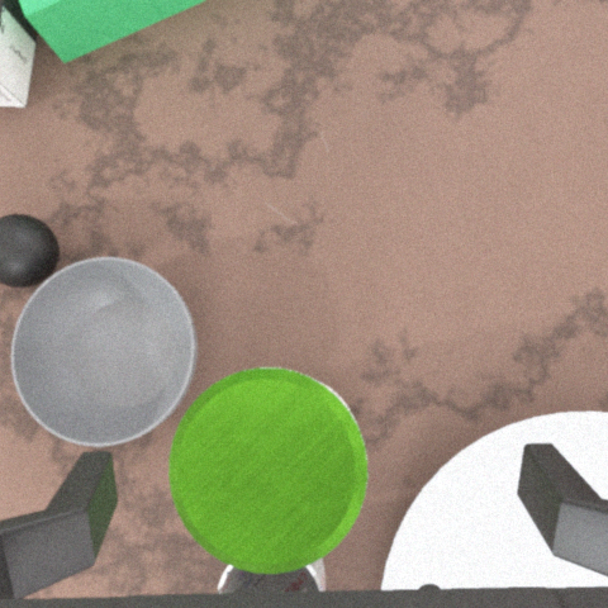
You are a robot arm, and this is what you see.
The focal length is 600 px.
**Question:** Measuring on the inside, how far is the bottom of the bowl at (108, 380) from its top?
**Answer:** Roughly 3 cm.

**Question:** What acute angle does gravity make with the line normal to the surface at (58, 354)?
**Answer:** Roughly 43 deg.

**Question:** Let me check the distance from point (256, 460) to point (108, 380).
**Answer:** Roughly 15 cm.

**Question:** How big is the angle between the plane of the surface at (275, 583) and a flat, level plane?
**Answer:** Roughly 0 deg.

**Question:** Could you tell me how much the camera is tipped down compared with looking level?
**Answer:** Roughly 81 deg.

